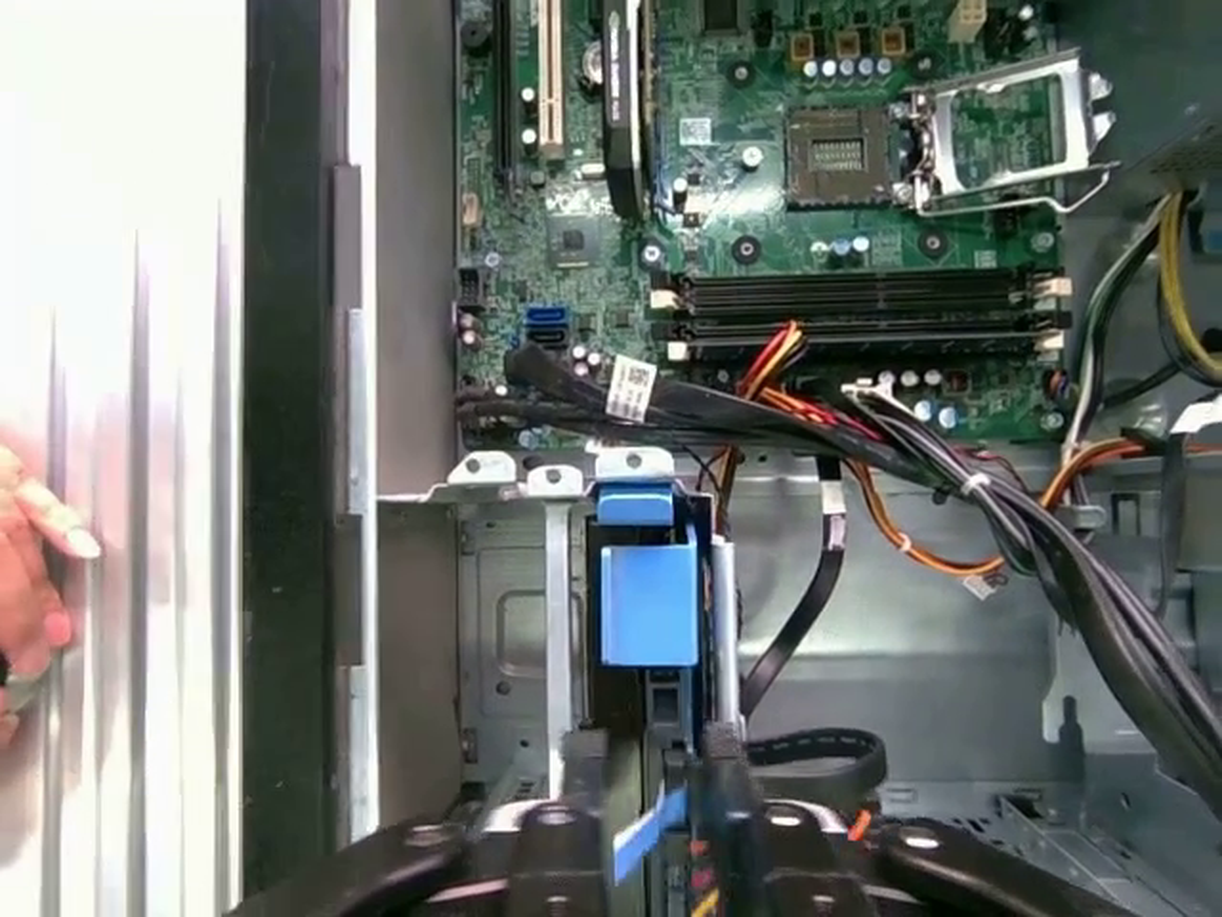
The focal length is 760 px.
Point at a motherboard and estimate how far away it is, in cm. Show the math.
Position in the image: (694, 176)
Opposite edges: (459, 220), (1058, 220)
Size in the image = 1058 - 459 = 599 px
Actual size ~ 24.3 cm
Depth = focal length * actual size / size in the image = 760 * 24.3 / 599 = 30.8 cm
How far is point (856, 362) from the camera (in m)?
0.297
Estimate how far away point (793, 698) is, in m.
0.316
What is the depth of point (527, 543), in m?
0.322
